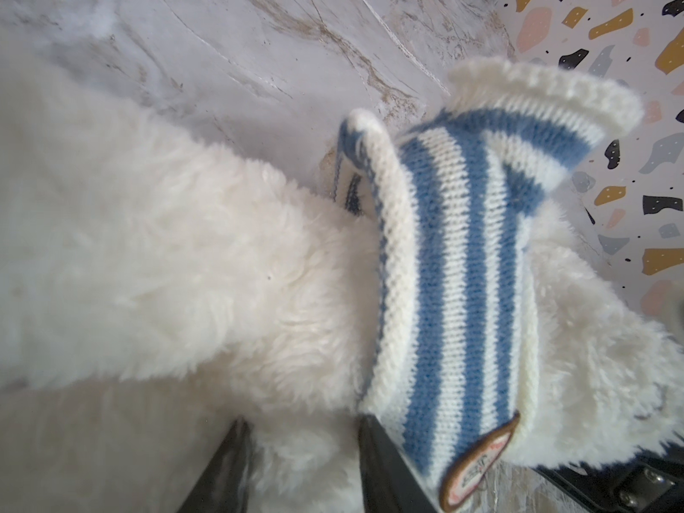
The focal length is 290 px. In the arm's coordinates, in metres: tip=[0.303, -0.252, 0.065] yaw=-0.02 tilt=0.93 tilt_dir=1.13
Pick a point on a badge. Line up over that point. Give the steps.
Badge: pixel (477, 462)
Spot straight below the gripper: (302, 436)
Error right in the picture ≈ 0.055 m
Error up in the picture ≈ -0.008 m
Picture right, in the arm's axes = (cos(yaw), sin(yaw)) = (cos(-0.02), sin(-0.02)) = (1.000, -0.020)
Picture up, in the arm's axes = (-sin(yaw), cos(yaw)) = (0.020, 1.000)
Move = error right · picture right + error up · picture up = 0.055 · (1.000, -0.020) + (-0.008) · (0.020, 1.000) = (0.055, -0.009) m
New position = tip + move = (0.303, -0.252) + (0.055, -0.009) = (0.358, -0.261) m
Distance to move = √(0.055² + (-0.009)²) = 0.056 m
Lined up to begin with (within 0.02 m)? 0.056 ≥ 0.02, so no
